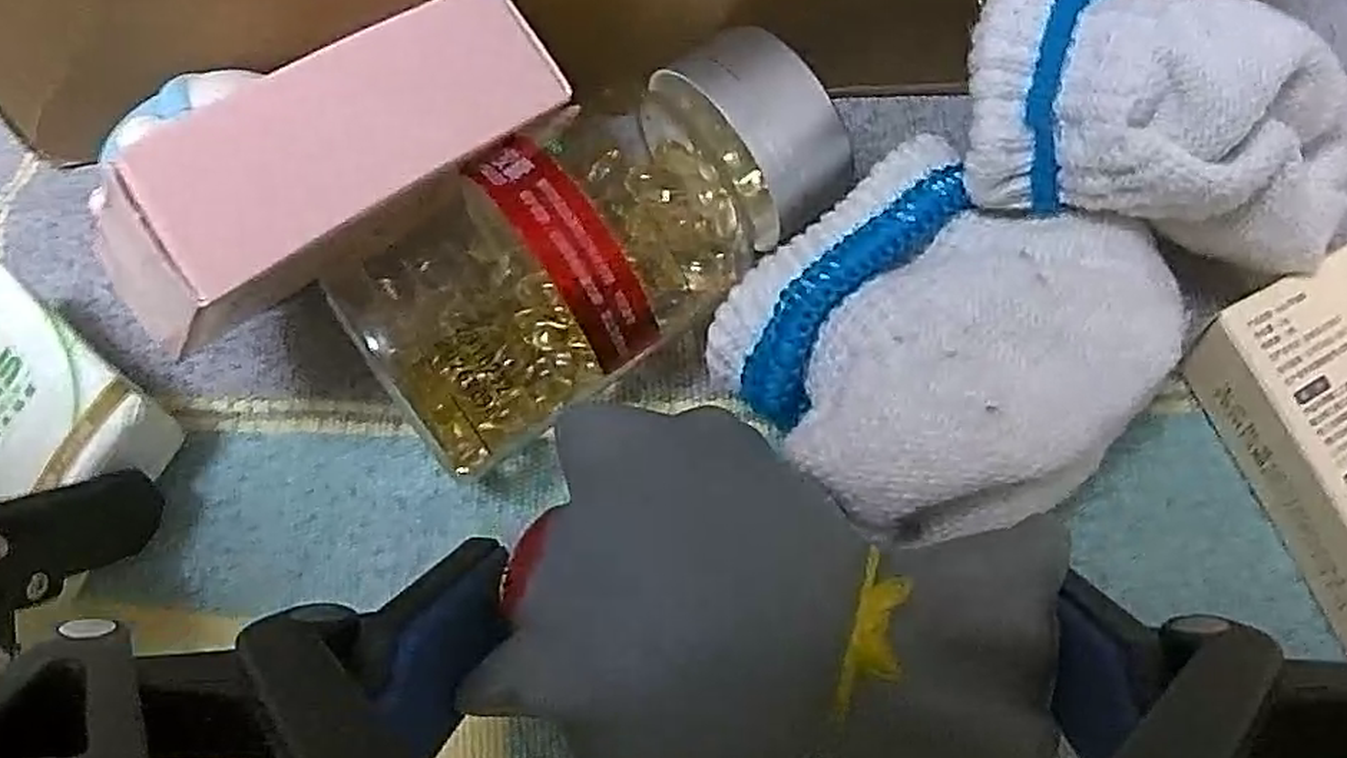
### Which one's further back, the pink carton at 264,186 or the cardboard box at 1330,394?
the cardboard box

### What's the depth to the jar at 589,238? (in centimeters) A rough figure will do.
17 centimeters

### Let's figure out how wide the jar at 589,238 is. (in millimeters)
43 millimeters

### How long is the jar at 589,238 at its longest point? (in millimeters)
91 millimeters

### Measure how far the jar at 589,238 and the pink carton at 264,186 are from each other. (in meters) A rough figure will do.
0.05 meters

